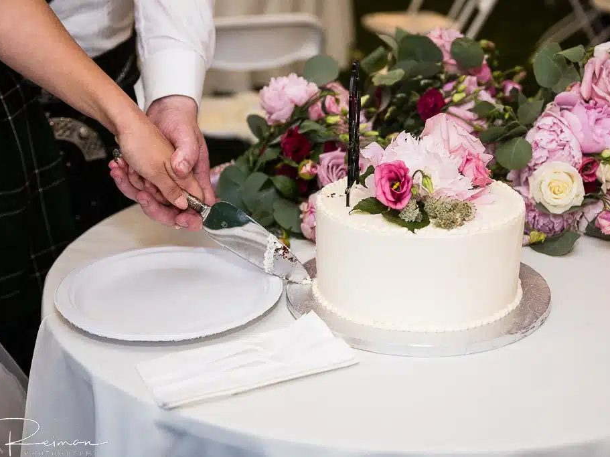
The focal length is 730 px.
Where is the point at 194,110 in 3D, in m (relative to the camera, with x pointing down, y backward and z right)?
(-0.25, -1.54, -0.23)

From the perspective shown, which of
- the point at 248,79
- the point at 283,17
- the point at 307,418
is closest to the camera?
the point at 307,418

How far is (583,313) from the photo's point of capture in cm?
110

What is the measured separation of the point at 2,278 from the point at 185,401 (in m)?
0.90

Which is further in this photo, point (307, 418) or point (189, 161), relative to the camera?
point (189, 161)

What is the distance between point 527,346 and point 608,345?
11cm

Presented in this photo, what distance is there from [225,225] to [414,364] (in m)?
0.44

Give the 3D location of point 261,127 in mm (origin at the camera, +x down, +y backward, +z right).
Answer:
(-208, -1503, -90)

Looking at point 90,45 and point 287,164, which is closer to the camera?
point 287,164

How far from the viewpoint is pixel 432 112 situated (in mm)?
1467

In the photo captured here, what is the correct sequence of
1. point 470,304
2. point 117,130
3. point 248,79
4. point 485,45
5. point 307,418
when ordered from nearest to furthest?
point 307,418 → point 470,304 → point 117,130 → point 485,45 → point 248,79

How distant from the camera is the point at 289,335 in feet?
3.32

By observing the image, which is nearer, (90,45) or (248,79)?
(90,45)

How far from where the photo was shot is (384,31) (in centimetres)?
450

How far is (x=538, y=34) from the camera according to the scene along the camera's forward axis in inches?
279

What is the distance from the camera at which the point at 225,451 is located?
878mm

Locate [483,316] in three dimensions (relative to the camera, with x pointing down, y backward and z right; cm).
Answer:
(13, -104, 26)

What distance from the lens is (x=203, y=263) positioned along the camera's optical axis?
1.28m

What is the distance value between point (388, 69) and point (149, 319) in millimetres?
873

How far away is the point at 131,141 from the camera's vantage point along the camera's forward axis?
4.14 feet

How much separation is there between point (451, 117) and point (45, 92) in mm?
950

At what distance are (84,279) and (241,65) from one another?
1895mm

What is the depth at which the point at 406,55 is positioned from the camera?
1613mm
